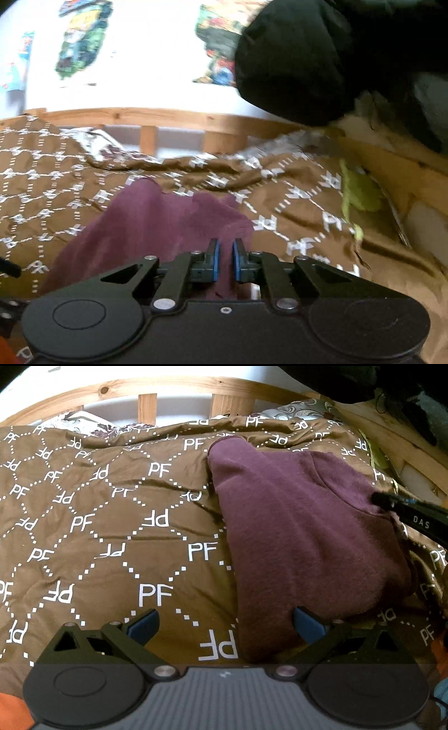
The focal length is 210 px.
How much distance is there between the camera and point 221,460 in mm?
226

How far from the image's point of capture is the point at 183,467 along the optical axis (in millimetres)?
279

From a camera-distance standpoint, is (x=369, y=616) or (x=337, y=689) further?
(x=369, y=616)

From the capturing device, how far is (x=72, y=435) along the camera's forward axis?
0.268 m

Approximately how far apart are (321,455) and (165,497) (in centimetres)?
22.1

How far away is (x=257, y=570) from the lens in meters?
0.162

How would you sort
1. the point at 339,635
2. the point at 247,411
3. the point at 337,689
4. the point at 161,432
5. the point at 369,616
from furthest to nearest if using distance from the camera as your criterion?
1. the point at 247,411
2. the point at 161,432
3. the point at 369,616
4. the point at 339,635
5. the point at 337,689

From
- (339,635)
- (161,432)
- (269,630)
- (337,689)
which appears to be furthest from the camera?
(161,432)

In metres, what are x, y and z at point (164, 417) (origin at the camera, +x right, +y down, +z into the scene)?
(-0.160, -0.370, 0.428)

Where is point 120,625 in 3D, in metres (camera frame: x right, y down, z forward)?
(-0.055, 0.034, 0.094)

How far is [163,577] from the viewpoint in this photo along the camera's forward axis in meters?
0.197

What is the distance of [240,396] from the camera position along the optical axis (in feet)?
1.401

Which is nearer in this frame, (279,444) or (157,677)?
(157,677)

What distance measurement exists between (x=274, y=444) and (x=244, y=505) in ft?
0.725

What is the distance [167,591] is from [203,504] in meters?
0.133

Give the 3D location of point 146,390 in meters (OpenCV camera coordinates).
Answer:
(-0.189, -0.403, 0.340)

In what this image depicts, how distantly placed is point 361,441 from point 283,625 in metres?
0.427

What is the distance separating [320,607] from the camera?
5.85 inches

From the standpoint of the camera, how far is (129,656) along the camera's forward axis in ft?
0.214

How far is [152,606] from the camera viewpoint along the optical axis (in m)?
0.171

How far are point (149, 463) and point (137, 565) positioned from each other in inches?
6.63

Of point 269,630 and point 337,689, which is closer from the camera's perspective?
point 337,689

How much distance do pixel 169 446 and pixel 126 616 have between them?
0.850 ft
